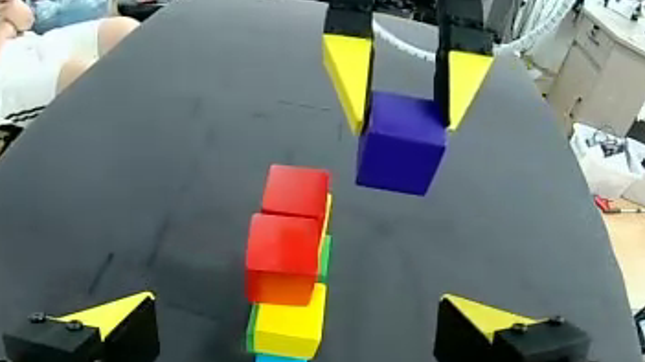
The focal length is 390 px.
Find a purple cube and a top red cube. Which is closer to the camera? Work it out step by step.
Purple cube: pixel (401, 142), depth ≈ 14.2 cm
Top red cube: pixel (296, 192), depth ≈ 18.5 cm
Depths: 14.2 < 18.5
Answer: purple cube
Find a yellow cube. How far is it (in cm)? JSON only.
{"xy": [283, 329], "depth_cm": 16.3}
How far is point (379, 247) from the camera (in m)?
0.311
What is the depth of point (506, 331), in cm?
7.0
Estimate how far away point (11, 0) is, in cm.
93.6
